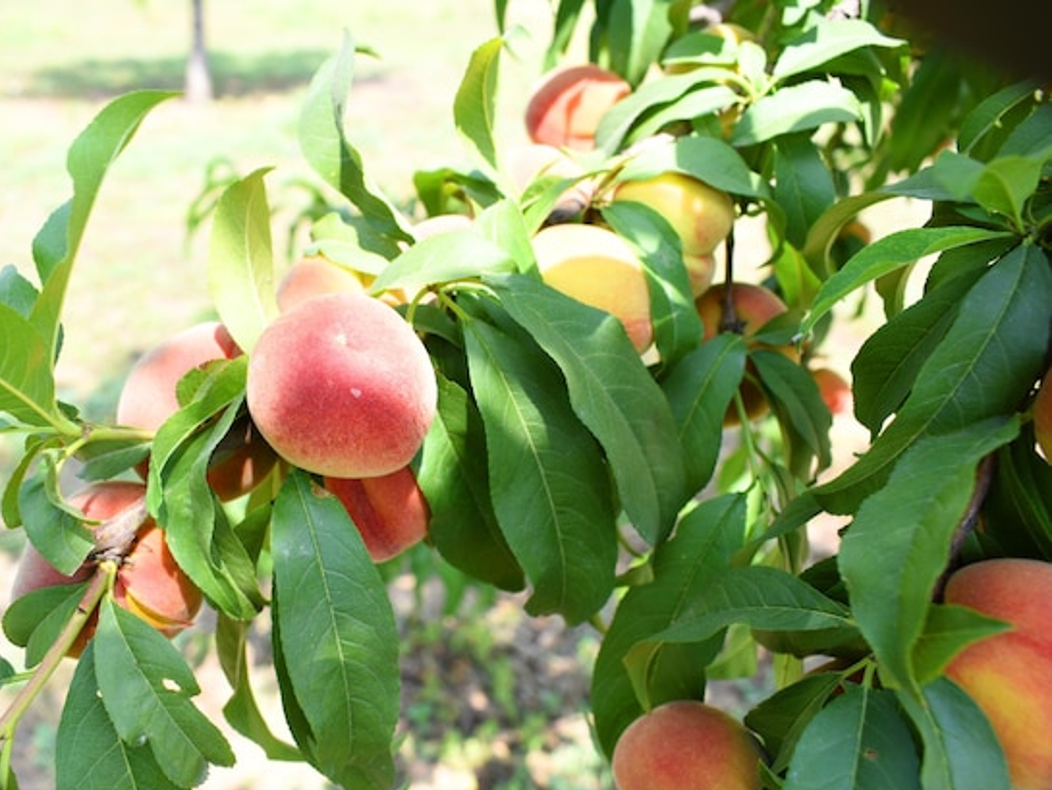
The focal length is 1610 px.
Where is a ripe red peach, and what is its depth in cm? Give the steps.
Position in the image: (342, 387)
Endpoints: (263, 331), (421, 443)
Size in pixels = √((421 − 263)² + (443 − 331)²) = 194 px
Real size ≈ 7.0 cm
Depth = focal length × real size / size in pixels = 1610 × 7.0 / 194 = 58.1 cm
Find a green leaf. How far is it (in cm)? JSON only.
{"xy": [334, 638], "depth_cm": 57.0}
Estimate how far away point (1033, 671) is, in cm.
52.9
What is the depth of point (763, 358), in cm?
71.6
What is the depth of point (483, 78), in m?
0.664
